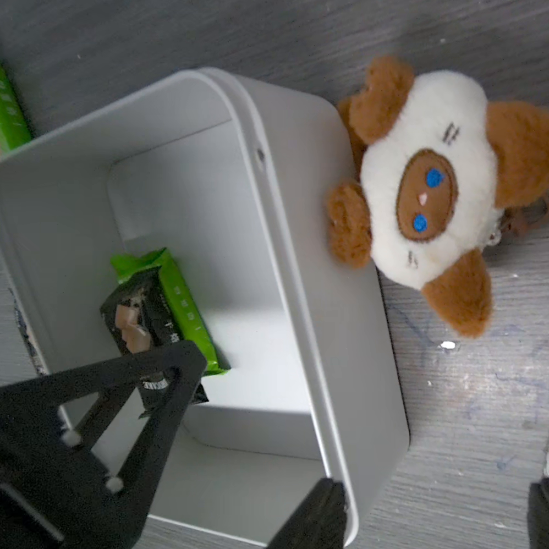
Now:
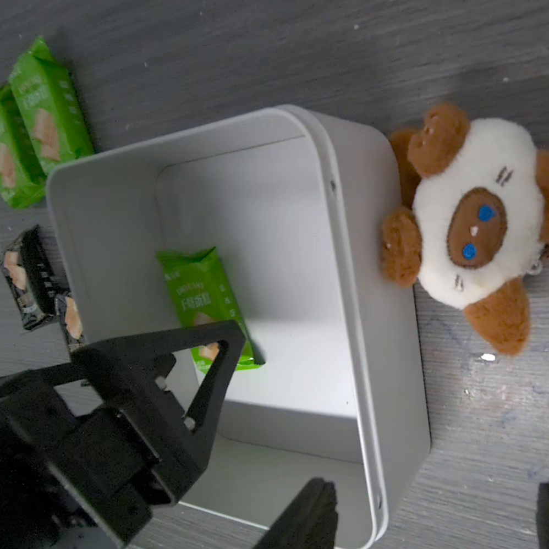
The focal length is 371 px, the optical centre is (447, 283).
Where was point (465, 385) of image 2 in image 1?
[426, 376]
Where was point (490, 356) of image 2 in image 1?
[450, 344]
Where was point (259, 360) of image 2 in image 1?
[226, 365]
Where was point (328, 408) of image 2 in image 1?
[292, 408]
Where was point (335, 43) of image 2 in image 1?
[264, 16]
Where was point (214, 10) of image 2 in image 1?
out of view
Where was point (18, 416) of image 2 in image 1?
out of view
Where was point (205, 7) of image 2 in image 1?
out of view
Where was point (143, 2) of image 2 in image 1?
out of view
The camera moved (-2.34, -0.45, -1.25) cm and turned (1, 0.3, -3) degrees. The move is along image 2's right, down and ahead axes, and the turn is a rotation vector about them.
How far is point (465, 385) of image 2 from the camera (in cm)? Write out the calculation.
Match in image 1: (426, 376)
Lens distortion: small, but non-square pixels can throw off triangulation
Estimated depth ≈ 20.1 cm
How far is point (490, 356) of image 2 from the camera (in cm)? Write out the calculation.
Match in image 1: (450, 344)
Lens distortion: small
Without the rotation = (450, 344) rotated by (-1, -0.3, 3) degrees = (445, 351)
Parallax in x = 445 − 490 = -45 px
Pixels from centre = 445 − 447 = -2 px
Depth = (focal length × move right − pixels from centre × move ahead) ÷ parallax = (371 × (-2.34) − (-2) × (-1.25)) ÷ (-45) = (-868.14 − 2.5) ÷ (-45) = -870.64 ÷ (-45) = 19.3 cm
